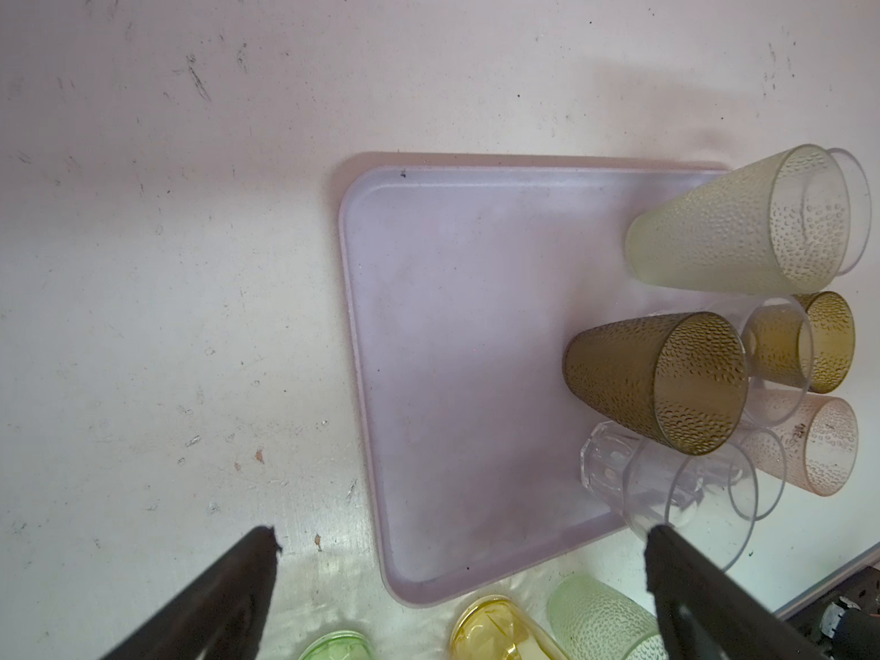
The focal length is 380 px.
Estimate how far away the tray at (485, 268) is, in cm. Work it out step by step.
Physical size ≈ 27.7 cm
Edge pixels: (525, 567), (528, 169)
Size in the image = √((528 - 525)² + (567 - 169)²) = 398 px
Distance from the camera = focal length × physical size / size in the image = 380 × 27.7 / 398 = 26.4 cm
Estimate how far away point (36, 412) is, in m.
0.187
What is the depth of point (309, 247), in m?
0.228
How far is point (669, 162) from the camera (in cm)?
32.9
